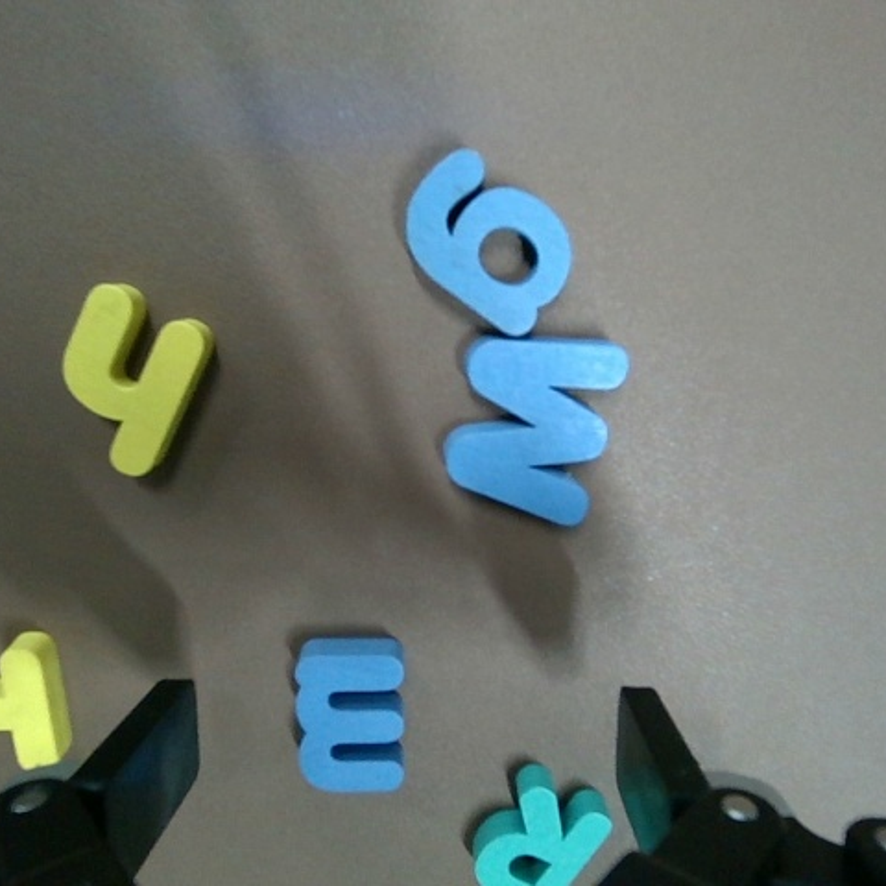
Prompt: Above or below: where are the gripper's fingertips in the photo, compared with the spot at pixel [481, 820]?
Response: above

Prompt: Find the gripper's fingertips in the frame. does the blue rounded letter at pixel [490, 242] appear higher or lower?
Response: higher

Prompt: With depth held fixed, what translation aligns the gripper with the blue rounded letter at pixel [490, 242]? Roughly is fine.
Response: 2 cm to the right, 10 cm up

